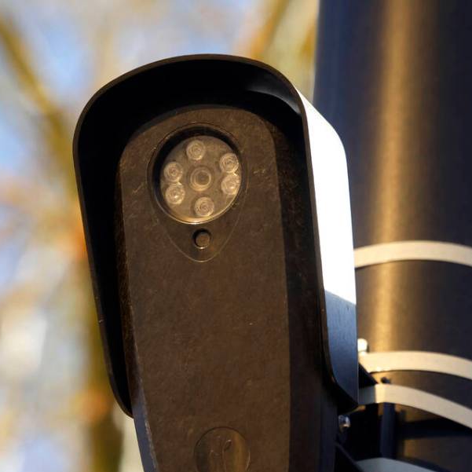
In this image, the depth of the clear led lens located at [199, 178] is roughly 0.78 m.
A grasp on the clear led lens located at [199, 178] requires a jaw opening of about 0.04 m.
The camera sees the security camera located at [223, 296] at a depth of 0.76 m.
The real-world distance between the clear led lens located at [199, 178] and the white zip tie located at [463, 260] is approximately 0.16 m.
